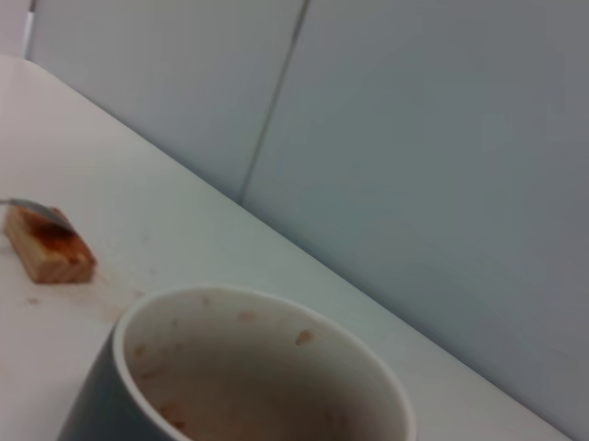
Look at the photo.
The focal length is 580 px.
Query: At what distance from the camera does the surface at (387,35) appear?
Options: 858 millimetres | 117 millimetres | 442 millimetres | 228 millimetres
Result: 442 millimetres
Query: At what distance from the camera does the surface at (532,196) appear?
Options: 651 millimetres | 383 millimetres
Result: 383 millimetres
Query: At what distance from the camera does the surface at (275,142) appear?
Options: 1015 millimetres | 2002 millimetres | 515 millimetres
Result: 515 millimetres
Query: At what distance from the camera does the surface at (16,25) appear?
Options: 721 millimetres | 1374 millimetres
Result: 721 millimetres
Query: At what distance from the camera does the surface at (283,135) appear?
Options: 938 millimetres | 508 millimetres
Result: 508 millimetres
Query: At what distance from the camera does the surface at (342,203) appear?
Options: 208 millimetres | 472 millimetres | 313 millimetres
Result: 472 millimetres
